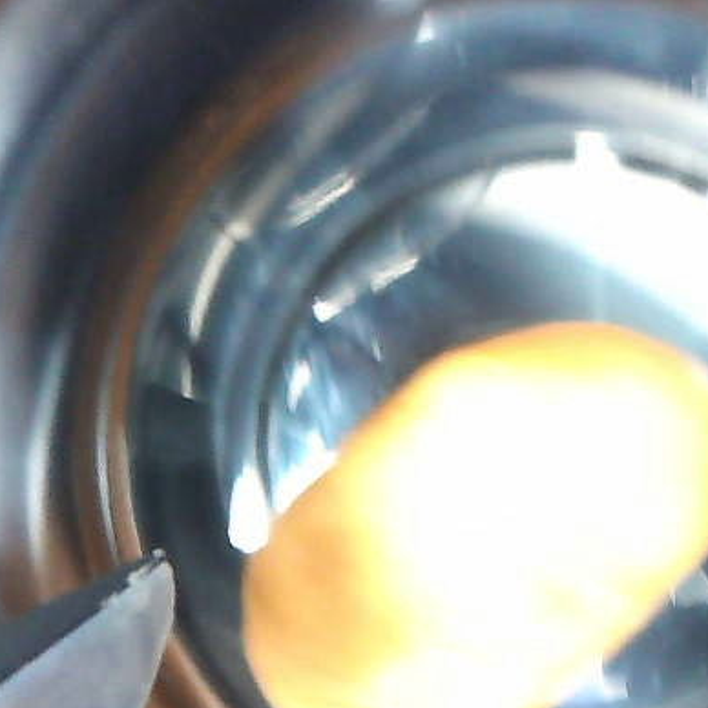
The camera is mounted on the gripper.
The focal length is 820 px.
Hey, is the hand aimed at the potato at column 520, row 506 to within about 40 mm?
yep
